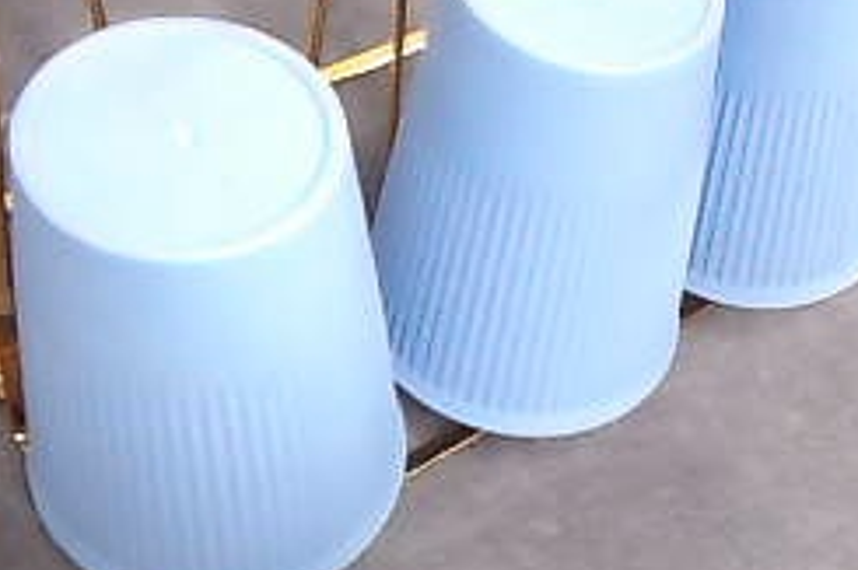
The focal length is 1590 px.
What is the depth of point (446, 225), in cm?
34.6
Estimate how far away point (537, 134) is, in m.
0.322
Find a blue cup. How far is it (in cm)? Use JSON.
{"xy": [197, 291], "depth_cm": 27.6}
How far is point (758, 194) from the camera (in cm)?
39.3
